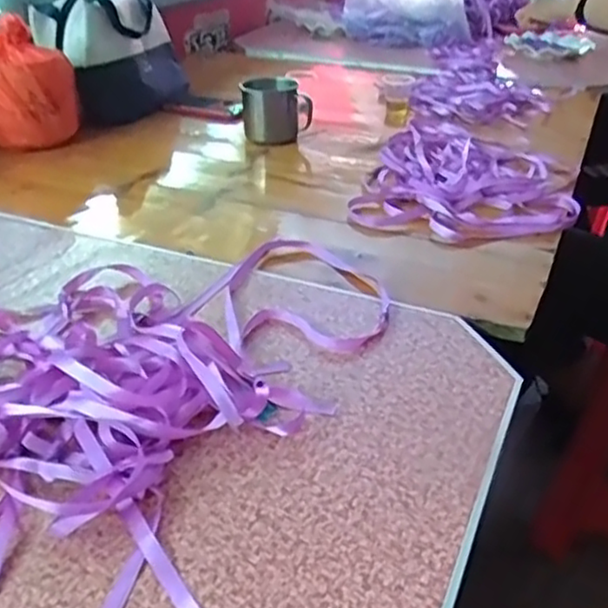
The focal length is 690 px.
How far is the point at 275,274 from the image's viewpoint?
668 mm

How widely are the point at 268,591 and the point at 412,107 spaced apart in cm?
90.3

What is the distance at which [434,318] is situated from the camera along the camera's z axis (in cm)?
60.1

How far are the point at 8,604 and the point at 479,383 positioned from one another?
34.2 centimetres

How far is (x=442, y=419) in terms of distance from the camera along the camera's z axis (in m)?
0.490

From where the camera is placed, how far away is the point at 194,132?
3.478 ft

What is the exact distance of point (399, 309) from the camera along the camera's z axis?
61.2 centimetres

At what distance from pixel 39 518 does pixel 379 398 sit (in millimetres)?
240

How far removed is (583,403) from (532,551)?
284mm

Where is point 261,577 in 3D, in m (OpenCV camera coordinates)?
(-0.023, 0.151, 0.386)

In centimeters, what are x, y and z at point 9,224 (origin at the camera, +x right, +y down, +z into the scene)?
(-31.6, -8.5, 75.4)

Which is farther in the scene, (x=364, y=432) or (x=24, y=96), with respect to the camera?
(x=24, y=96)

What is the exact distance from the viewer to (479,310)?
2.031 feet

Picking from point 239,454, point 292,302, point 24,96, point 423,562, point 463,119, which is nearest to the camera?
point 423,562

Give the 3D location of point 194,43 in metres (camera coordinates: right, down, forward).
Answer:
(-0.236, -0.565, 1.512)

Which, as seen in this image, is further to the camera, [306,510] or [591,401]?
[591,401]

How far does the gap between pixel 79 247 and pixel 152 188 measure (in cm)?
15.8

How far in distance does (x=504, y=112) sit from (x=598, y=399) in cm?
50.9

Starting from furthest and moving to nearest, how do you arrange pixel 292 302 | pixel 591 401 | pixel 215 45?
pixel 215 45 → pixel 591 401 → pixel 292 302

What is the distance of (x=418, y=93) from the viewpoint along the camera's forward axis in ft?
3.722

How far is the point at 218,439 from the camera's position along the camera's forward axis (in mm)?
477

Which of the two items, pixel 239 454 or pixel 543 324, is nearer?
pixel 239 454

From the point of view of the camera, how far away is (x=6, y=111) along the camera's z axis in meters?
0.905
